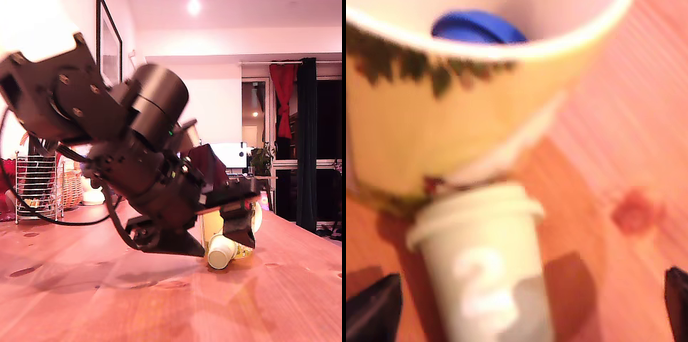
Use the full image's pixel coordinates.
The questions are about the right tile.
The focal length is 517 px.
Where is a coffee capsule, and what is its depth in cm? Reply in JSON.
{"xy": [484, 289], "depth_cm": 11.8}
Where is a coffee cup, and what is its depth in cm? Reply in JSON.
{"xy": [427, 87], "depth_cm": 9.4}
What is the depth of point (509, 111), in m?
0.106
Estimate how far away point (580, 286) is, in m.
0.155
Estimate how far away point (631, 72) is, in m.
0.207
